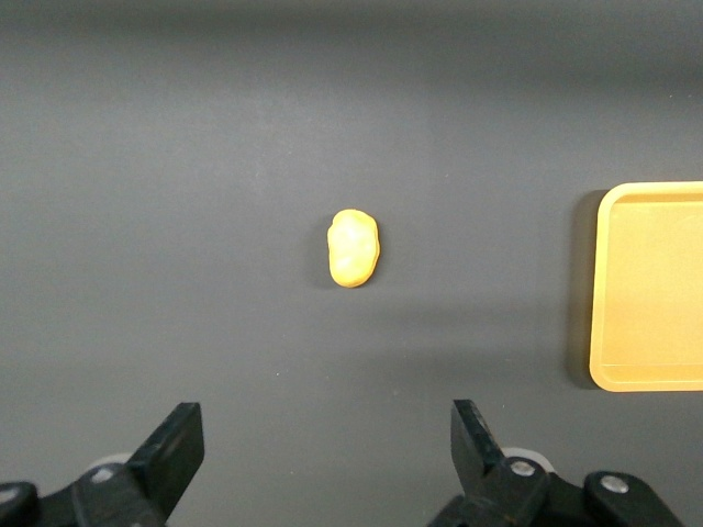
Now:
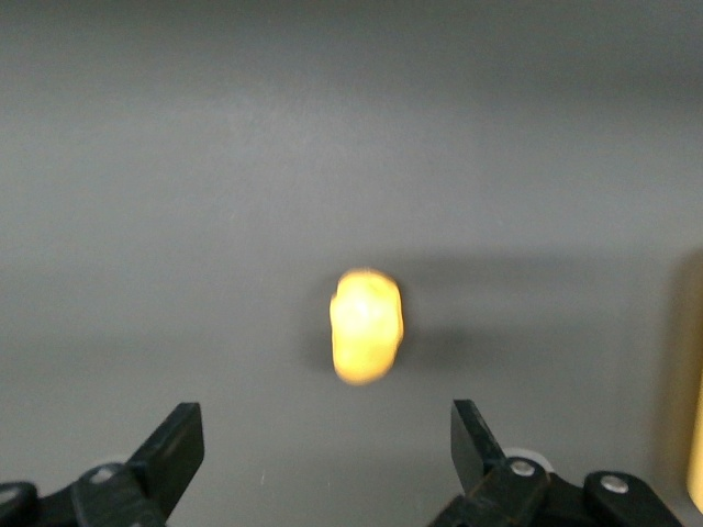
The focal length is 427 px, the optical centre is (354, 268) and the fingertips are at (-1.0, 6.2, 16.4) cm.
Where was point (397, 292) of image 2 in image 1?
[375, 224]
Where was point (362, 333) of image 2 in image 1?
[351, 249]
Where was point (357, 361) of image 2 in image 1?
[348, 269]
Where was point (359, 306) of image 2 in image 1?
[349, 231]
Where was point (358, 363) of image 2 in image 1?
[349, 270]
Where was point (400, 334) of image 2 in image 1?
[378, 251]
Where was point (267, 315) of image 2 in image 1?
[282, 245]
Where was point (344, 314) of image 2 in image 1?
[338, 236]
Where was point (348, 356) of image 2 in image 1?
[342, 266]
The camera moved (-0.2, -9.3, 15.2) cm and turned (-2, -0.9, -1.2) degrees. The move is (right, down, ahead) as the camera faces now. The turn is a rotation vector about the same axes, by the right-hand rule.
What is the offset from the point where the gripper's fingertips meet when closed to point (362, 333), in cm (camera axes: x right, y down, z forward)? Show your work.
In image 1: (351, 249)
Lens distortion: small
Without the rotation = (351, 249) rotated by (2, 0.9, 1.2) degrees = (358, 234)
Parallax in y = 234 - 333 = -99 px
Pixels from centre = 234 - 268 = -34 px
Depth = (focal length * move down - pixels from centre * move ahead) / parallax = (427 * (-9.3) - (-34) * 15.2) / (-99) = (-3971.1 - (-516.8)) / (-99) = -3454.3 / (-99) = 34.9 cm
Right of the camera = (x - centre x) * depth / focal length = (362 - 354) * 34.9 / 427 = 0.7 cm
Down from the camera = (y - centre y) * depth / focal length = (333 - 268) * 34.9 / 427 = 5.3 cm
From the fingertips = (right, down, depth) - fingertips = (0.7, 5.3, 34.9) - (-1.0, 6.2, 16.4) = (1.7, -0.9, 18.5) cm
Between the fingers? no
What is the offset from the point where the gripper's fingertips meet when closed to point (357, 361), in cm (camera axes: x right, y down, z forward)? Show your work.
In image 1: (348, 269)
Lens distortion: small
Without the rotation = (348, 269) rotated by (2, 0.9, 1.2) degrees = (355, 254)
Parallax in y = 254 - 361 = -107 px
Pixels from centre = 254 - 268 = -14 px
Depth = (focal length * move down - pixels from centre * move ahead) / parallax = (427 * (-9.3) - (-14) * 15.2) / (-107) = (-3971.1 - (-212.8)) / (-107) = -3758.3 / (-107) = 35.1 cm
Right of the camera = (x - centre x) * depth / focal length = (357 - 354) * 35.1 / 427 = 0.2 cm
Down from the camera = (y - centre y) * depth / focal length = (361 - 268) * 35.1 / 427 = 7.6 cm
From the fingertips = (right, down, depth) - fingertips = (0.2, 7.6, 35.1) - (-1.0, 6.2, 16.4) = (1.2, 1.4, 18.7) cm
Between the fingers? no
